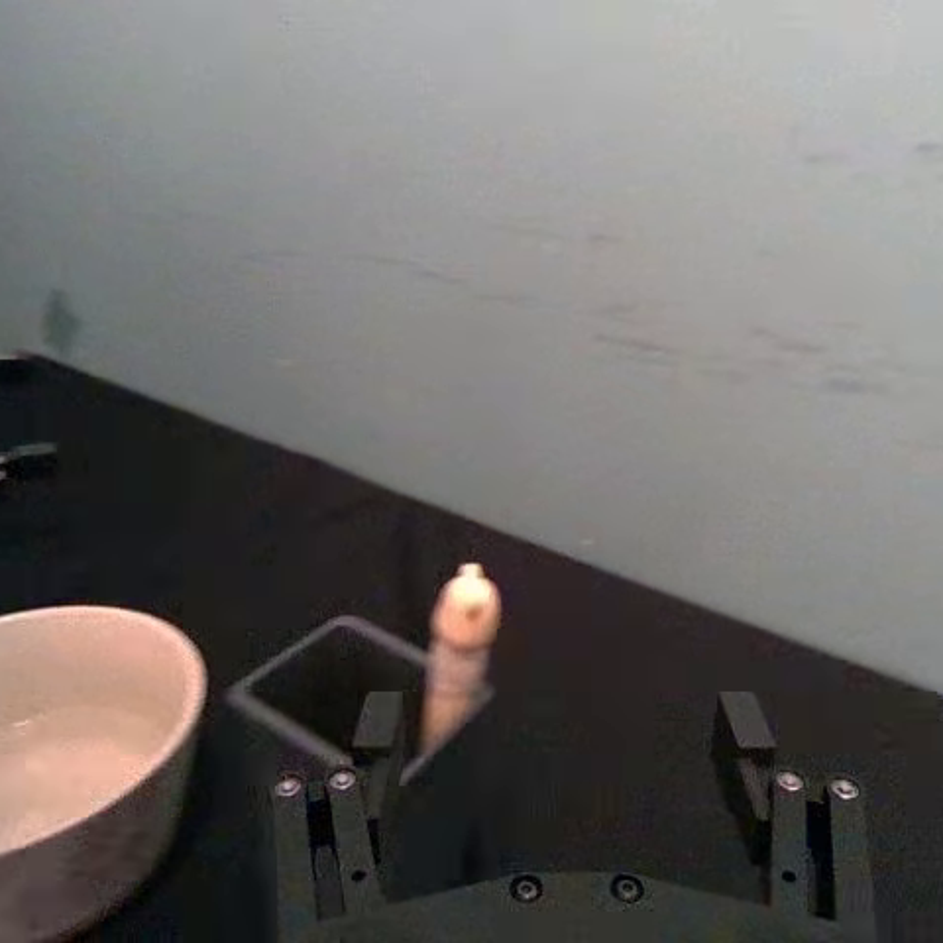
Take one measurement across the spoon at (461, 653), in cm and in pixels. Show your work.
Actual size: about 5.1 cm
Edges: (447, 743), (476, 565)
Size in the image = sqrt((476 - 447)^2 + (743 - 565)^2) = 180 px
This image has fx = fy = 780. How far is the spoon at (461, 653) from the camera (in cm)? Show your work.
Distance from the camera = focal length * actual size / size in the image = 780 * 5.1 / 180 = 22.1 cm
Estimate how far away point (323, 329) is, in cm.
61.0
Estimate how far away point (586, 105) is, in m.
0.44
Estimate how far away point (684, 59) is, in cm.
40.5
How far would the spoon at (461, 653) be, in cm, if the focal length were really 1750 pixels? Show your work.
Distance from the camera = focal length * actual size / size in the image = 1750 * 5.1 / 180 = 49.6 cm
